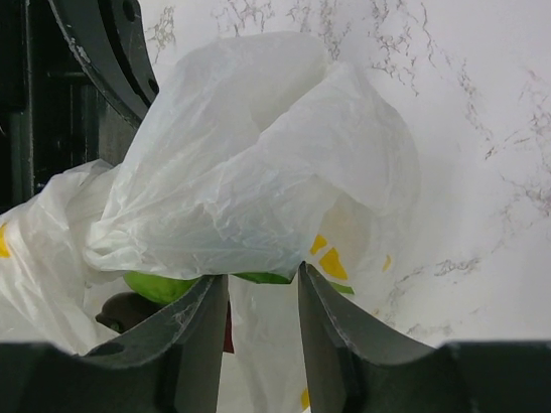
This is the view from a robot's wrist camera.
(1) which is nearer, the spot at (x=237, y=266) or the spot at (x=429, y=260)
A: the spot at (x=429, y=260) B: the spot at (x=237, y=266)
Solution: B: the spot at (x=237, y=266)
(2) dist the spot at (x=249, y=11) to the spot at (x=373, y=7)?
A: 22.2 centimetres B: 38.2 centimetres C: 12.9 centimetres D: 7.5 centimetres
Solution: C: 12.9 centimetres
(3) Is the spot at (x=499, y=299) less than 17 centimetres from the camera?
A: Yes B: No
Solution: B: No
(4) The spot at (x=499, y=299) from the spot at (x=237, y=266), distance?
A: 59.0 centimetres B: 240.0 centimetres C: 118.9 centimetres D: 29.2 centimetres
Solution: D: 29.2 centimetres
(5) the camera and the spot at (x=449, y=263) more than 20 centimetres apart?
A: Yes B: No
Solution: A: Yes
